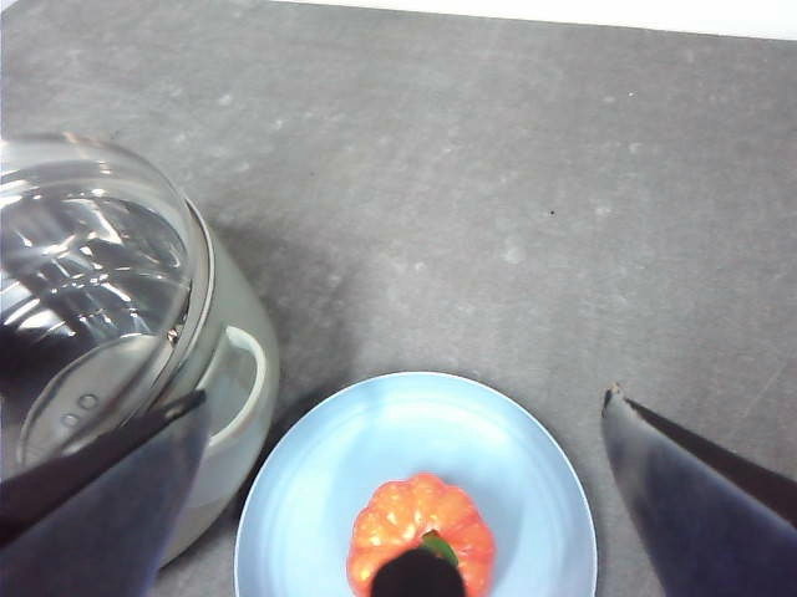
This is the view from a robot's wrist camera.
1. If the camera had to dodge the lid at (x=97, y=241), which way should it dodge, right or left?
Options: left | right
right
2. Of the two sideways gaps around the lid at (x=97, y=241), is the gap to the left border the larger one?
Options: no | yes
no
